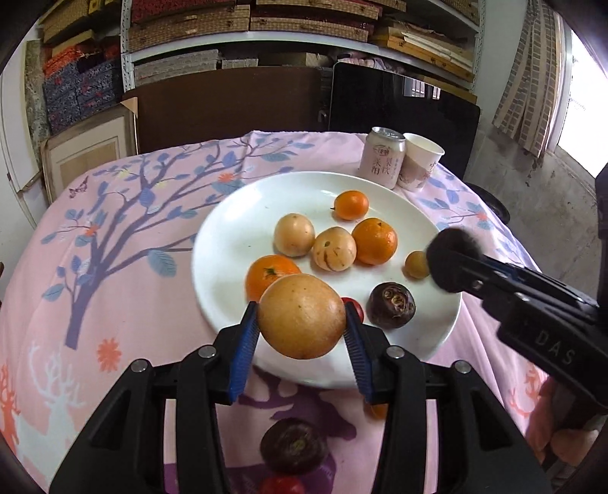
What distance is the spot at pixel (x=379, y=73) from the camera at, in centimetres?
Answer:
76.3
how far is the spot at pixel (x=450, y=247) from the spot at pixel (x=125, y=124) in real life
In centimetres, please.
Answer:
114.6
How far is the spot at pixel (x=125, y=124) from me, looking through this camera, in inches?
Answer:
26.8
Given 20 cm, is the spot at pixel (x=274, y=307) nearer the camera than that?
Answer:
Yes
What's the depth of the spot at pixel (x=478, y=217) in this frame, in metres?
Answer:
0.303
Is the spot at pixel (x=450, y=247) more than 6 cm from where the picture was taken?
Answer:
Yes
